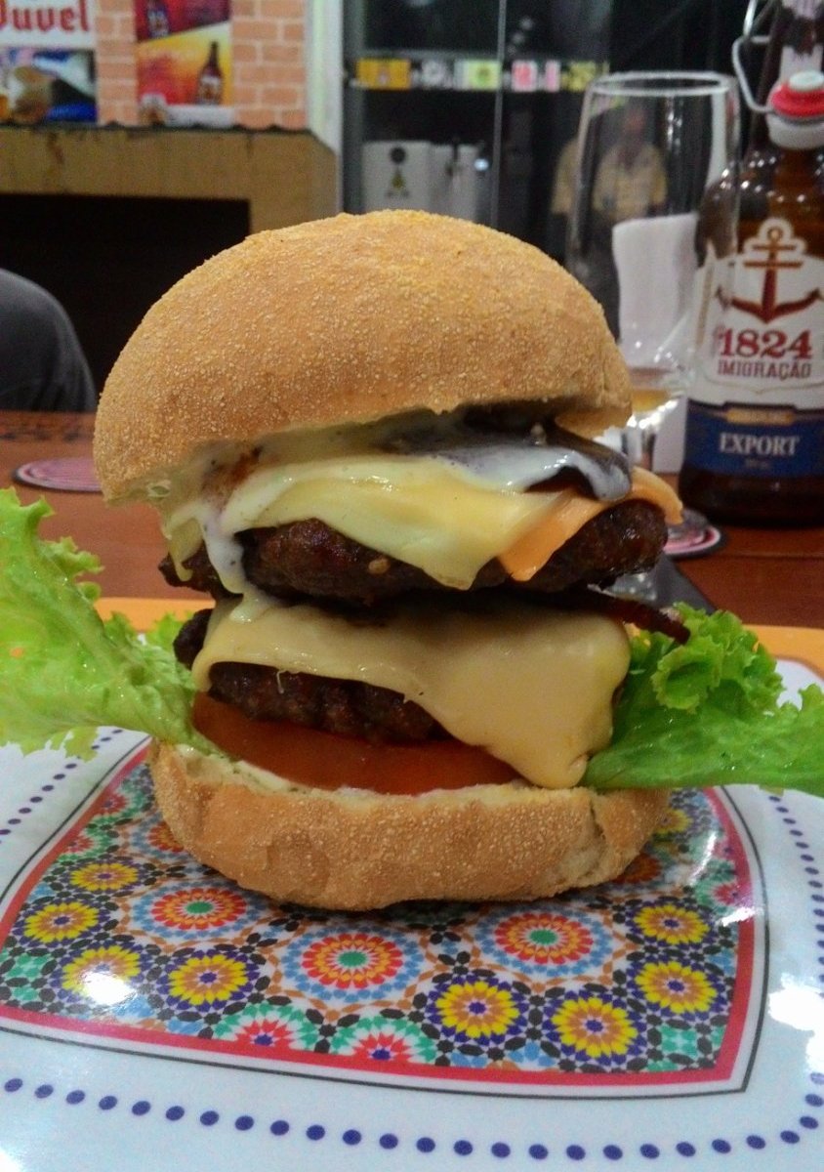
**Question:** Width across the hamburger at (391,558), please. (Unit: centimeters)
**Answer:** approximately 10.4 centimeters

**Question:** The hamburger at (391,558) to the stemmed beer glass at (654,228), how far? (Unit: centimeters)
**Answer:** approximately 26.4 centimeters

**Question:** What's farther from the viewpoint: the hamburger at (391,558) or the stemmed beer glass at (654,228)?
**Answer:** the stemmed beer glass

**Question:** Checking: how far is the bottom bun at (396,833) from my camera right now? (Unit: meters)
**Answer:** approximately 0.326 meters

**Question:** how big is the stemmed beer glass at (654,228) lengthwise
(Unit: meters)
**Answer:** approximately 0.174 meters

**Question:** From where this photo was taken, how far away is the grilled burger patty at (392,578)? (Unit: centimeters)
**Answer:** approximately 32.2 centimeters

